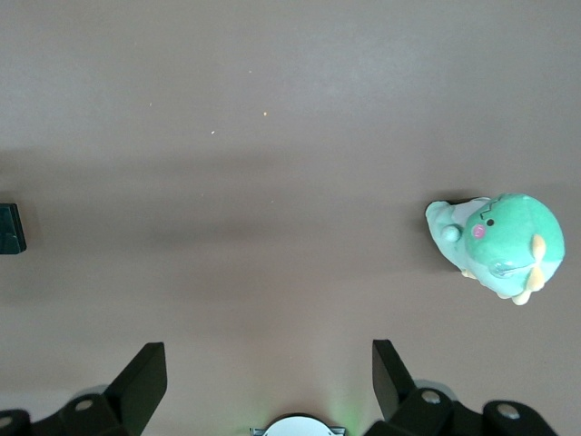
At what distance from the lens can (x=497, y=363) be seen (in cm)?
63.9

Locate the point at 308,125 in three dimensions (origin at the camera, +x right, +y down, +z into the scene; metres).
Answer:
(0.023, -0.138, 0.519)

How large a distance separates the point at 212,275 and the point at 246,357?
17.2 centimetres

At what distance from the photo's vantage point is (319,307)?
0.608m

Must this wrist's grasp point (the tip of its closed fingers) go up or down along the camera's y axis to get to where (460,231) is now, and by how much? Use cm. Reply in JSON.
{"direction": "up", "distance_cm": 4.4}

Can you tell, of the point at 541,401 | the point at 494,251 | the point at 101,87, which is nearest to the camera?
the point at 494,251

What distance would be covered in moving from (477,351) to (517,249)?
32.9cm

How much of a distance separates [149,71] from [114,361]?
1.689 ft

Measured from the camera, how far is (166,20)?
480 millimetres

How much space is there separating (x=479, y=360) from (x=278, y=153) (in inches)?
20.48

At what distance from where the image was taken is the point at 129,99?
1.677 feet

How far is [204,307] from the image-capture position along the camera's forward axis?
2.004 feet

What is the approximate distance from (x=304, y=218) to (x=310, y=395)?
1.157ft

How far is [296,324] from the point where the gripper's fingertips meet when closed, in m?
0.472

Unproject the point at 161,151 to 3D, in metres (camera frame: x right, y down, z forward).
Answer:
(-0.200, -0.104, 0.533)

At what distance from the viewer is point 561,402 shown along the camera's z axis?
2.174 feet

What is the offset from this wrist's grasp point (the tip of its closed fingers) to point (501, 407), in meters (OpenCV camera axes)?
(0.069, -0.008, -0.067)

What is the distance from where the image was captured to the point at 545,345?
2.055 feet

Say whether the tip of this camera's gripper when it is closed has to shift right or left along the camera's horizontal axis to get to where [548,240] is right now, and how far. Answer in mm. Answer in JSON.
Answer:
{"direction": "right", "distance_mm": 292}

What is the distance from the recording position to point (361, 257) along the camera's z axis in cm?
58.0

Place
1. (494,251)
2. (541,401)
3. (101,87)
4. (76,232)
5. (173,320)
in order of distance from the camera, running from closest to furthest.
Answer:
(494,251) < (101,87) < (76,232) < (173,320) < (541,401)

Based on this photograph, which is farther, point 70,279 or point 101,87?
point 70,279

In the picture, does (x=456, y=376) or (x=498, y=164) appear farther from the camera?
(x=456, y=376)

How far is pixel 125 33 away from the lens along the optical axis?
48.5cm

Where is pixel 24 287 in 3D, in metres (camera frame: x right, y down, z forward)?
(-0.466, 0.118, 0.604)

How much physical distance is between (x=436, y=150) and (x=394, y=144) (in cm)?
6.4

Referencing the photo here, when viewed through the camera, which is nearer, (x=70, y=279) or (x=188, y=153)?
(x=188, y=153)
